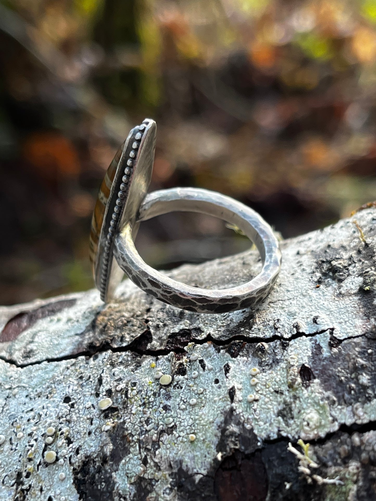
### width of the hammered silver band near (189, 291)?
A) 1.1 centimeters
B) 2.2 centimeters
B

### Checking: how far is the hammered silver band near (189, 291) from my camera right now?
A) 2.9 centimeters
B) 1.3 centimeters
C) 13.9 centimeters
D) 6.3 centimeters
D

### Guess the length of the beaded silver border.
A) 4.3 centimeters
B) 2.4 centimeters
B

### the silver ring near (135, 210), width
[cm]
1.9 centimeters.

